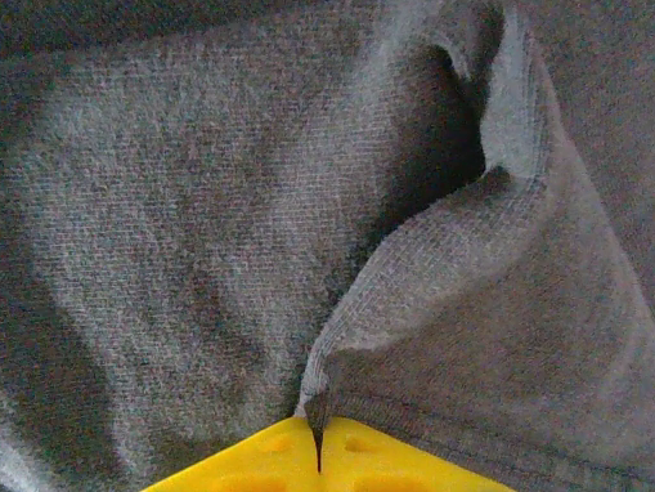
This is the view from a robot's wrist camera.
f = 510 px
Given 150 mm, is the spot at pixel (373, 426) nearer the camera than that?
Answer: yep
depth from camera for the spot at pixel (279, 390)
Answer: Maybe 92 mm.
Between the spot at pixel (34, 457) and the spot at pixel (373, 426), how far is it?
Answer: Approximately 63 mm.
How far is the spot at pixel (434, 173) from where the picture was taken?
Answer: Depth: 89 mm.
Between the spot at pixel (279, 390) and the spot at pixel (54, 253), how far is it?
Answer: Straight line: 46 mm.
